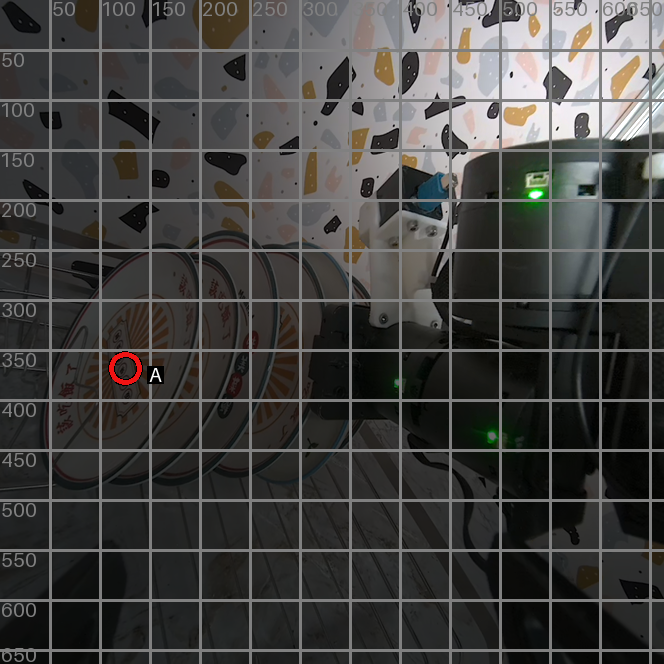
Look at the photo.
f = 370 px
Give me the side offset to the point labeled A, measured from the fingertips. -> Left 13.5 centimeters.
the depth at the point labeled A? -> 28.8 centimeters.
